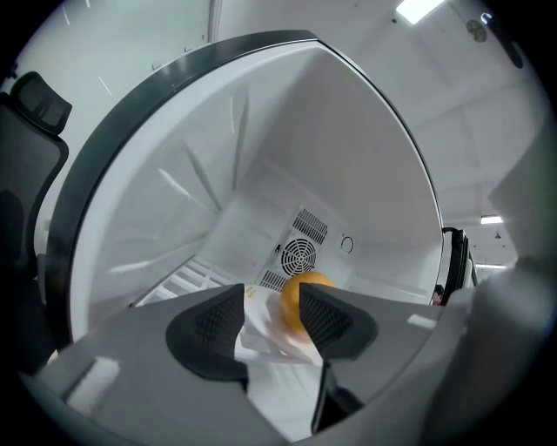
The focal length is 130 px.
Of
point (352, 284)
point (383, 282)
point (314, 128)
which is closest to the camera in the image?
point (314, 128)

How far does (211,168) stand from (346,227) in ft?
1.063

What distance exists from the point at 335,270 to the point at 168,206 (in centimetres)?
34.2

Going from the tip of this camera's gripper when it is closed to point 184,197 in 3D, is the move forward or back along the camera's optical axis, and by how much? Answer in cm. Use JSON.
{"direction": "back", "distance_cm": 5.0}

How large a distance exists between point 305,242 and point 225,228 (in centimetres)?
15.9

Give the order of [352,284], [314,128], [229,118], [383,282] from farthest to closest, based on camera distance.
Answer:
[352,284], [383,282], [314,128], [229,118]

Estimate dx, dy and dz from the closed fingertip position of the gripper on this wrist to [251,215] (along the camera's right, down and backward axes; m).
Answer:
(-0.057, -0.064, -0.127)

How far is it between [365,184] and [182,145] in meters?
0.216

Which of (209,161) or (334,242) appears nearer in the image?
(209,161)

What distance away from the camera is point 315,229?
0.281m

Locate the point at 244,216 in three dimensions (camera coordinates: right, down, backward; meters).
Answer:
(-0.061, -0.009, -0.232)

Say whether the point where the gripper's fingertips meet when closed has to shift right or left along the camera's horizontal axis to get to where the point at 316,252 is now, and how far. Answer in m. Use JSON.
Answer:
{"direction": "right", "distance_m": 0.077}

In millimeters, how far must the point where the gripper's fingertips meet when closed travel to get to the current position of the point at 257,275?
145

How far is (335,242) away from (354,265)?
3.76 inches

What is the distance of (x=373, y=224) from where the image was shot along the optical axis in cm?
24.6

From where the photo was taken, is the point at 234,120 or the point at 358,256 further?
the point at 358,256

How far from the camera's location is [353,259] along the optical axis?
0.319m

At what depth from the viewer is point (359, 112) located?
94 mm

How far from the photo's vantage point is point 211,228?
200 millimetres

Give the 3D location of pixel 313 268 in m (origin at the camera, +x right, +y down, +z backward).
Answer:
(0.080, 0.105, -0.277)

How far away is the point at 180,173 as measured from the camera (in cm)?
4.6

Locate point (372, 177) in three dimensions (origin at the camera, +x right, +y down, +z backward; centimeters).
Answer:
(13.1, -6.2, -15.5)

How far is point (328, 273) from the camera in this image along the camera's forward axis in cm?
29.2

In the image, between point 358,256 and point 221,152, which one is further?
point 358,256

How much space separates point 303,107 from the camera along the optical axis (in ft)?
0.373

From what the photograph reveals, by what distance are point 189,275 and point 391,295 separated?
348 millimetres

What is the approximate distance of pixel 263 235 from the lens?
0.798 ft
